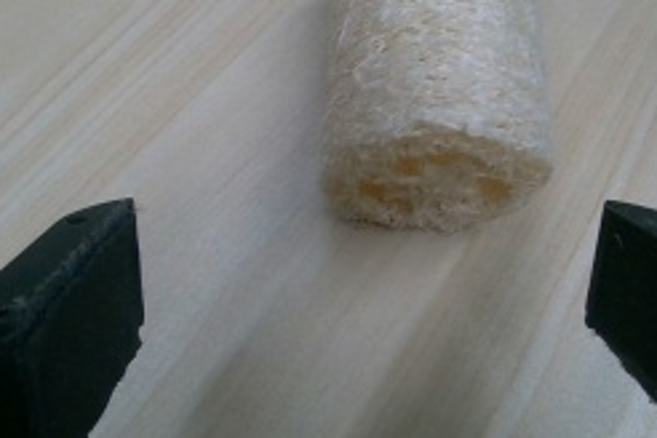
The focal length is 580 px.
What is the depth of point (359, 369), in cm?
12.6
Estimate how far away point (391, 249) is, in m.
0.139
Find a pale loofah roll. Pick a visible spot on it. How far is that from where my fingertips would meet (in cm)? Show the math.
Where the fingertips would meet: at (364, 233), depth: about 11.4 cm
Pale loofah roll: at (439, 126), depth: about 10.0 cm
Forward = object depth - fingertip depth = 10.0 - 11.4 = -1.4 cm
Right of the fingertips: about 1.2 cm
Down from the fingertips: about -1.9 cm
Distance = sqrt(forward^2 + right^2 + down^2) = sqrt((-1.4)^2 + 1.2^2 + (-1.9)^2) = 2.6 cm
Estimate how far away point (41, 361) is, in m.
0.065
